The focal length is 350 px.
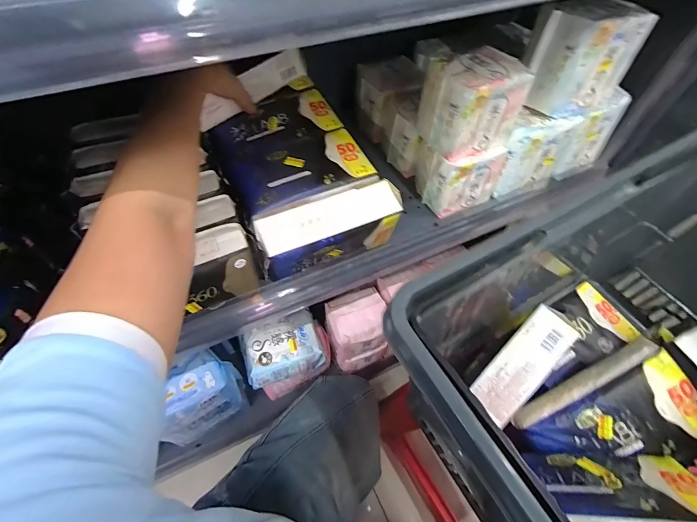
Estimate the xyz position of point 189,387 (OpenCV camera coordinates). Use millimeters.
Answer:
(-235, 187, 521)

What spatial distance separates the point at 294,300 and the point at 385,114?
1.092ft

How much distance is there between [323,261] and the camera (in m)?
0.449

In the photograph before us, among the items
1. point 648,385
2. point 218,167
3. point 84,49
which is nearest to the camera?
point 84,49

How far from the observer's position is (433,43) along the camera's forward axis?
595mm

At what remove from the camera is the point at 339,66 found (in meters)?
0.607

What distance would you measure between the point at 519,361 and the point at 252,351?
1.322ft

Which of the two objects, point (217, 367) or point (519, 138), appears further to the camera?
point (217, 367)

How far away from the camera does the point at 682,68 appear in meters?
0.545

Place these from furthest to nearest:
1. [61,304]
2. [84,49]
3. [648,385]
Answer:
[648,385] > [61,304] > [84,49]

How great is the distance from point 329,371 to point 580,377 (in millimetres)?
478

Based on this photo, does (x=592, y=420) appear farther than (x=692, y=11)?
No

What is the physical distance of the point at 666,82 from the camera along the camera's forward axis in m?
0.562

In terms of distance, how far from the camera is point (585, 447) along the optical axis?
0.359m

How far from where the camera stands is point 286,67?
0.483 m

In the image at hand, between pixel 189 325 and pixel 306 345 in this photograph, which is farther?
pixel 306 345

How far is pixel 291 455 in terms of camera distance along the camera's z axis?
53.4 centimetres

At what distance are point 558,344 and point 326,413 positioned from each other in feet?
1.298

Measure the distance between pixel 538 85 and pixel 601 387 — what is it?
1.289ft

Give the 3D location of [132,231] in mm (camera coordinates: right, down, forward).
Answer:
(-155, -21, 253)

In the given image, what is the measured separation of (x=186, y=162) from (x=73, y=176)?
231 millimetres

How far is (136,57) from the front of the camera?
0.615 feet

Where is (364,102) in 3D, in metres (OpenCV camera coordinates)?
(0.027, -0.271, 0.602)
